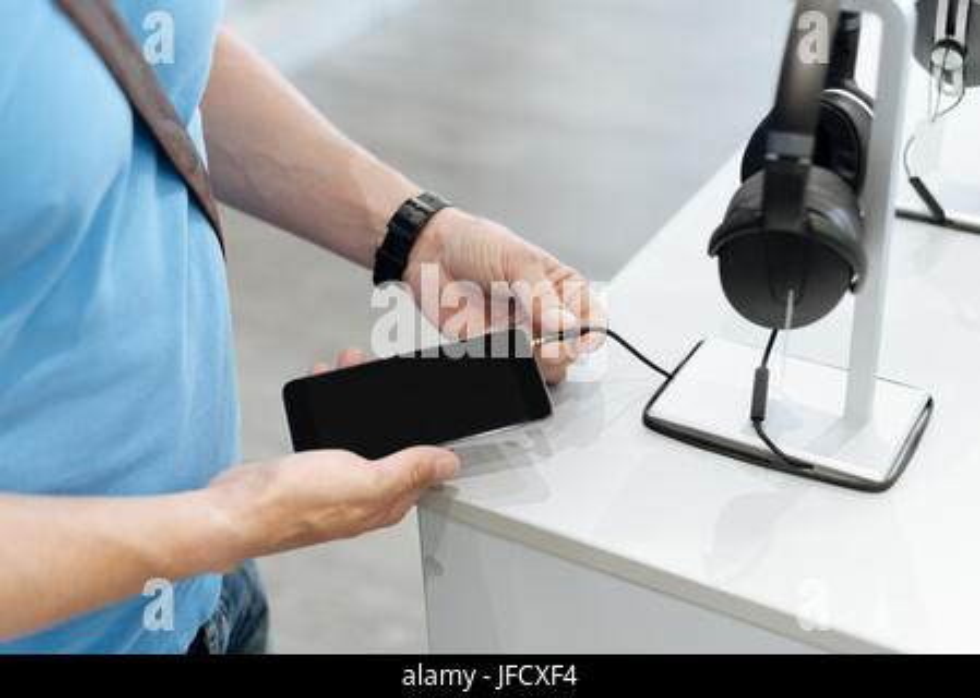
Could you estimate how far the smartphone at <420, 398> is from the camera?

96 cm

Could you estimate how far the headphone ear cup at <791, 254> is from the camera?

86 cm

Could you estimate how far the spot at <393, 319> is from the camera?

107 cm

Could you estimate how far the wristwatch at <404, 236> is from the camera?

106 cm

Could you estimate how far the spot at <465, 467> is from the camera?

96 cm

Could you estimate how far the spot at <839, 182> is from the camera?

87 cm

